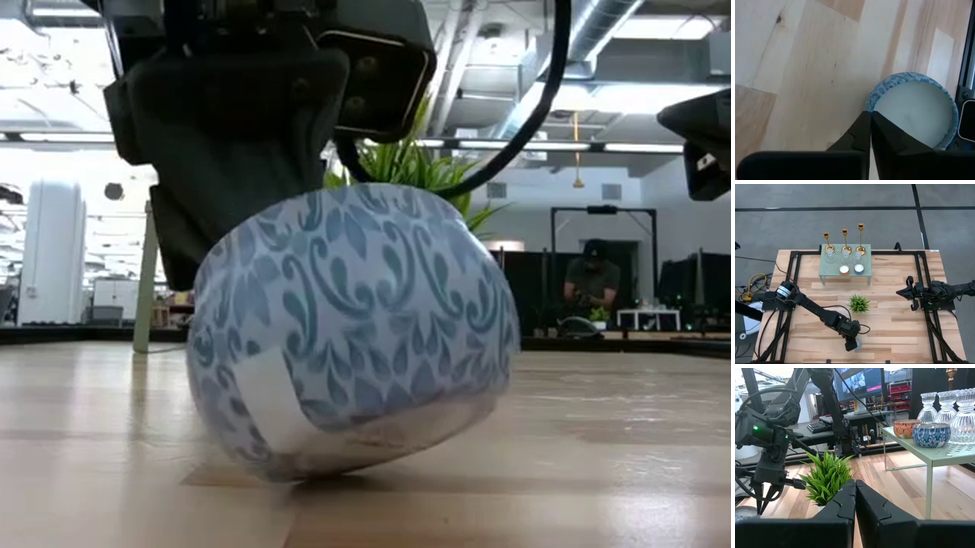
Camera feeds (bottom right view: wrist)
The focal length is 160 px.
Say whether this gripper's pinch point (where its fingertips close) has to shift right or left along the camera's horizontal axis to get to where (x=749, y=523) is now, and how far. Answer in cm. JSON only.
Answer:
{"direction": "left", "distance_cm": 2.2}

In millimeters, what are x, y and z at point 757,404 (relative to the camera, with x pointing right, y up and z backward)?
(-408, 226, -638)

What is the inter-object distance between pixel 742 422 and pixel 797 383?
7.55 inches

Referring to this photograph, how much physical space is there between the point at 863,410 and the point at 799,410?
896mm

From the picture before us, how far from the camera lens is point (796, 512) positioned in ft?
1.324

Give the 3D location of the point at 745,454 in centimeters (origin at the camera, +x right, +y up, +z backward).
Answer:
(-220.1, 7.6, -302.8)

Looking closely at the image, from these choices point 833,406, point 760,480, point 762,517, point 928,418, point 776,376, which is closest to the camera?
point 760,480

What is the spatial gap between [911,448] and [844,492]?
0.866 ft

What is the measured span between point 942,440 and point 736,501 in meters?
0.596

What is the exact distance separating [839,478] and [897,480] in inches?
10.53

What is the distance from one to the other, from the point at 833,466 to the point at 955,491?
0.331m

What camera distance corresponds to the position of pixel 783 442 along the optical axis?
0.368 metres

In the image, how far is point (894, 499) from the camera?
1.389 ft

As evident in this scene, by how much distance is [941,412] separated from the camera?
387mm

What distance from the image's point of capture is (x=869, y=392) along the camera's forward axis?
3.291ft

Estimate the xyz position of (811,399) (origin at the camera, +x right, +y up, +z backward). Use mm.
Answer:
(-747, 1009, -2716)

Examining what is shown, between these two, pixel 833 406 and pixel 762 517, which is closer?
pixel 762 517

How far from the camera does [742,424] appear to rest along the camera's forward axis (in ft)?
0.973

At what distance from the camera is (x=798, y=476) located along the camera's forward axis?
0.625 meters

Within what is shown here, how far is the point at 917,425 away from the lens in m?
0.317

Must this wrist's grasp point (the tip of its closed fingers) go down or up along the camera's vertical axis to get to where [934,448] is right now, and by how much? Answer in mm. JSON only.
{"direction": "up", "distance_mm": 35}

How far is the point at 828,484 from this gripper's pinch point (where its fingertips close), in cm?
19.7

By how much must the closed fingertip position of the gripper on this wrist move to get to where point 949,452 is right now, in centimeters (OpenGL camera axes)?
(15.0, 2.7, -16.2)

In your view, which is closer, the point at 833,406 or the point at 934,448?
the point at 934,448

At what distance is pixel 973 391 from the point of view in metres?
0.298

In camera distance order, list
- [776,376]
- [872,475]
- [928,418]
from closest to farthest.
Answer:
[928,418]
[872,475]
[776,376]

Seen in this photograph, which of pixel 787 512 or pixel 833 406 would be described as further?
pixel 833 406
